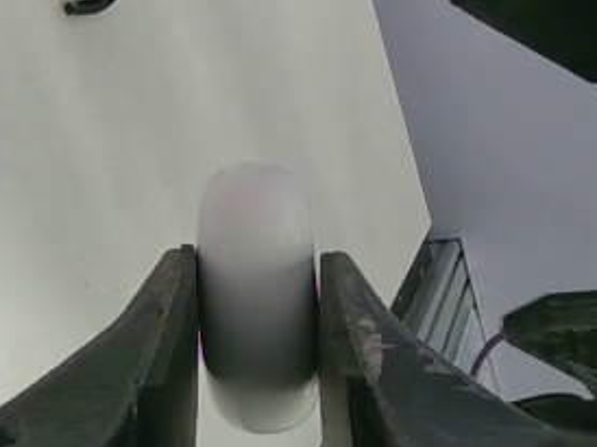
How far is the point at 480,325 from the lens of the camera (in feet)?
2.906

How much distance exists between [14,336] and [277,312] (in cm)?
17.4

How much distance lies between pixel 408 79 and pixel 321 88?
0.245 meters

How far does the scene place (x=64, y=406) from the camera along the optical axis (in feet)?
0.272

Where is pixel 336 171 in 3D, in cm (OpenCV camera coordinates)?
(2.6, -3.7, 58.6)

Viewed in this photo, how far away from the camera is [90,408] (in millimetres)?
82

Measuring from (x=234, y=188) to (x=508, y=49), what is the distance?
669mm

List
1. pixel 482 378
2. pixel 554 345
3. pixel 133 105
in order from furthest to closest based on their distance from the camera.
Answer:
pixel 482 378 → pixel 133 105 → pixel 554 345

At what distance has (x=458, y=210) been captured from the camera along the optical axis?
848 mm

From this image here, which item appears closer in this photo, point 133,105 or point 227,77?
point 133,105

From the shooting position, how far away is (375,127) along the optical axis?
2.234 feet

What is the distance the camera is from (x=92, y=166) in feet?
1.103

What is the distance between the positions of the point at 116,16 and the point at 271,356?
261mm

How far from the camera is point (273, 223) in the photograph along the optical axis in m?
0.141

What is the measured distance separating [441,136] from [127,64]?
19.65 inches

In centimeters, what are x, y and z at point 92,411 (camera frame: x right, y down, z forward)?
(-2.0, 1.8, 8.2)

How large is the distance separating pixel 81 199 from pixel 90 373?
0.803 ft

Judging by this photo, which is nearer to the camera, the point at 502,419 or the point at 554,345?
the point at 502,419

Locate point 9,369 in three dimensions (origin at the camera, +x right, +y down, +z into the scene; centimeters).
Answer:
(-9.5, 4.8, 28.1)

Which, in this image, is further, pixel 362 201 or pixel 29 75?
pixel 362 201

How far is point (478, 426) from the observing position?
0.079 m

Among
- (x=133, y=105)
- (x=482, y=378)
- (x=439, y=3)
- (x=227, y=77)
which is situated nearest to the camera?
(x=133, y=105)

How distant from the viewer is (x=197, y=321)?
13.2cm
